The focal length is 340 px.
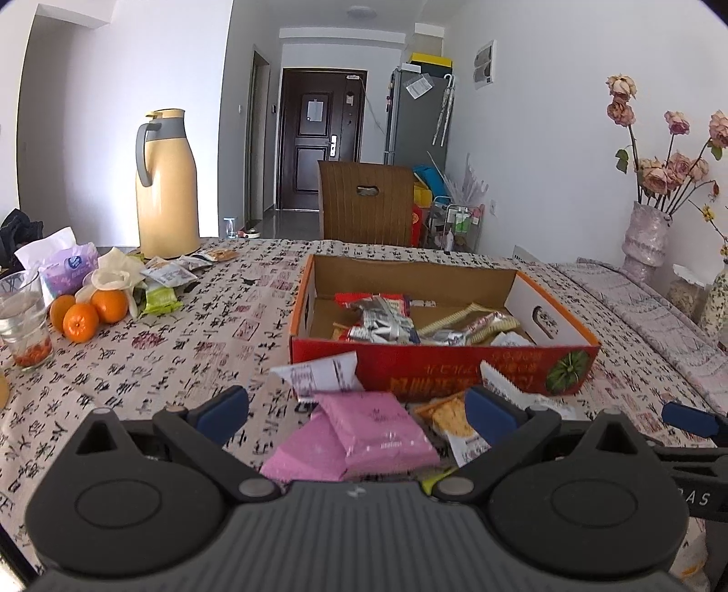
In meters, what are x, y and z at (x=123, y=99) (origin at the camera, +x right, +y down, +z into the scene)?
(-2.056, -1.810, 2.054)

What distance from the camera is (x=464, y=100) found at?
2.335 meters

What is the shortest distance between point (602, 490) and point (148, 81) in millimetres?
3319

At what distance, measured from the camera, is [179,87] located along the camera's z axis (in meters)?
2.094

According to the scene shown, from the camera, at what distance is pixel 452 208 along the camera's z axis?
2060mm

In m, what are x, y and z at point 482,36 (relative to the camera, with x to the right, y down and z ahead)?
(0.930, -1.988, 1.810)

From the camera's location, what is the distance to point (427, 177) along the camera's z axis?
8.658ft

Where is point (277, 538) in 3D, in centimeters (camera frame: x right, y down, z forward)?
(-1.3, 3.8, 4.4)

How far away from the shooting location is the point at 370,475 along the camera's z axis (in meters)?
0.233

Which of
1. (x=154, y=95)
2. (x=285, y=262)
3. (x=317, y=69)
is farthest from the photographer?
(x=317, y=69)

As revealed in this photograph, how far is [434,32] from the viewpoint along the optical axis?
2781 millimetres

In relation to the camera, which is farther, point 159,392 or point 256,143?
point 256,143

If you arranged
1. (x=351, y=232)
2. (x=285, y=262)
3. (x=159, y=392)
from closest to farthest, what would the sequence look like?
(x=159, y=392)
(x=285, y=262)
(x=351, y=232)

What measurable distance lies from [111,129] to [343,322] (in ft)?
10.519

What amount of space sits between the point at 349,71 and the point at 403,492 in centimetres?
504.0

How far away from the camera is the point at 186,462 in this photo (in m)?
0.068

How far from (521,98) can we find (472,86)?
34.16 inches

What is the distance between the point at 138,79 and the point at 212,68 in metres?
0.742

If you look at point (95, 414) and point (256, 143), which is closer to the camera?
point (95, 414)

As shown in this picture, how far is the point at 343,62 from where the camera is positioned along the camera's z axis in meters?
3.789

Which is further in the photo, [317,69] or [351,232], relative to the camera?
[317,69]

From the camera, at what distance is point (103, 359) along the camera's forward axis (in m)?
0.314

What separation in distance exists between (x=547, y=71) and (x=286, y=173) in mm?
3907
